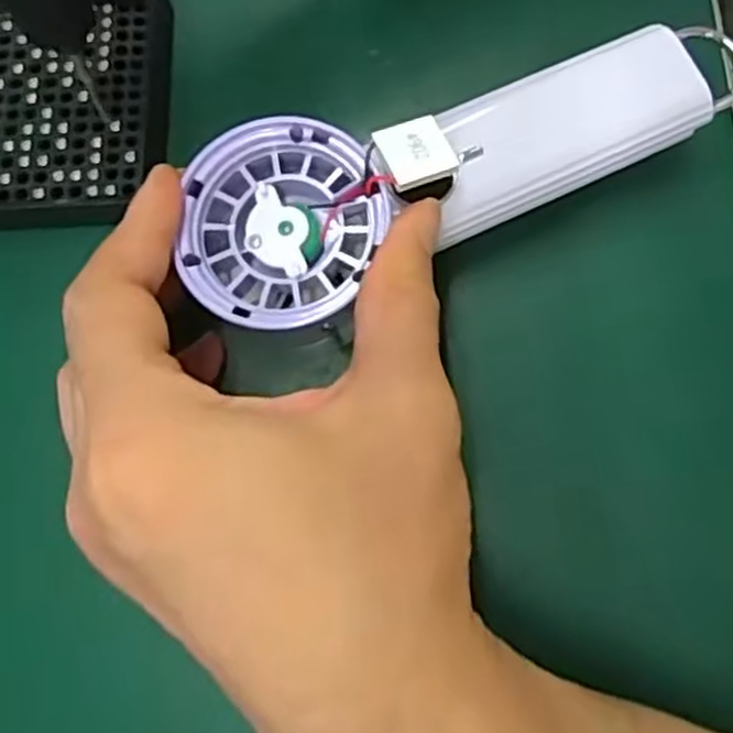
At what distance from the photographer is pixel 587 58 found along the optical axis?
0.826ft

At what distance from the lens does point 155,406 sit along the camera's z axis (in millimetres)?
192

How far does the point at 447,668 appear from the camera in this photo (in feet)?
0.641

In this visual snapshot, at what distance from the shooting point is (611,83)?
0.250 meters

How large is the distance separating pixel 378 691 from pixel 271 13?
10.03 inches

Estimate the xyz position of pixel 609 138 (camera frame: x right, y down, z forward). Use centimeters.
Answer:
(7.9, -7.5, 24.9)

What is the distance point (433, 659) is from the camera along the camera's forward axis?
0.194m

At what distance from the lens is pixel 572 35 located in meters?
0.340

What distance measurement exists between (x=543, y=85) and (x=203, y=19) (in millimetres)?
151

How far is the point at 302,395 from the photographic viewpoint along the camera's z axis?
20.7 cm

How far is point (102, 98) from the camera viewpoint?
11.30 inches

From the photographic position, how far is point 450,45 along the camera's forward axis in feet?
1.125

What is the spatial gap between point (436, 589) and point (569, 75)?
16.0 cm

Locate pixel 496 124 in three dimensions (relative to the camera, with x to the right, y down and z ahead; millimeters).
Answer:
(42, -78, 248)

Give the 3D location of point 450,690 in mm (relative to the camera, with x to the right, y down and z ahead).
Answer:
(19, 65, 194)
